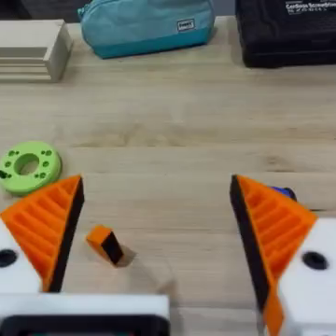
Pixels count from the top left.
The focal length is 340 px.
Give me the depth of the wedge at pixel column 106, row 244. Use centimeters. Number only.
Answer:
37.6
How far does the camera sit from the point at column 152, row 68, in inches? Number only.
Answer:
23.8
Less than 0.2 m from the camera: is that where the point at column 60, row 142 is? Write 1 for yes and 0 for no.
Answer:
0
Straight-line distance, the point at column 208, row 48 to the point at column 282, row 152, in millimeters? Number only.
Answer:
249
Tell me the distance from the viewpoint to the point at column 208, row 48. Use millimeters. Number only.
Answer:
624
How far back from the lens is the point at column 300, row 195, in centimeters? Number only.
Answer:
46.2
